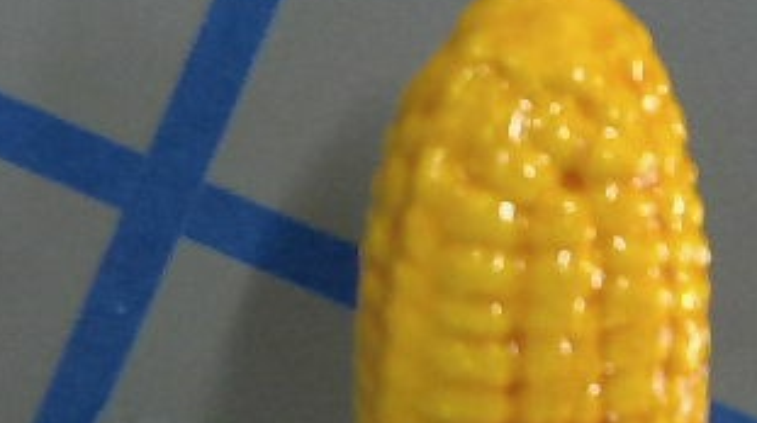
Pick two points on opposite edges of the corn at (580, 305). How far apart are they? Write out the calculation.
Real span ≈ 4.0 cm
Endpoints: (361, 305), (707, 305)
Apparent span = 707 - 361 = 346 px
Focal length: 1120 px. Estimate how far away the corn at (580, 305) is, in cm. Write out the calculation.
Distance from the camera = focal length × real span / apparent span = 1120 × 4.0 / 346 = 12.9 cm
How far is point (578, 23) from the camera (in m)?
0.135
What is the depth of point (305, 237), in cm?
18.1
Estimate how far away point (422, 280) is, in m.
0.125
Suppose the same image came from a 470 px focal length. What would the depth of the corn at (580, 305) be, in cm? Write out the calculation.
Distance from the camera = focal length × real span / apparent span = 470 × 4.0 / 346 = 5.4 cm
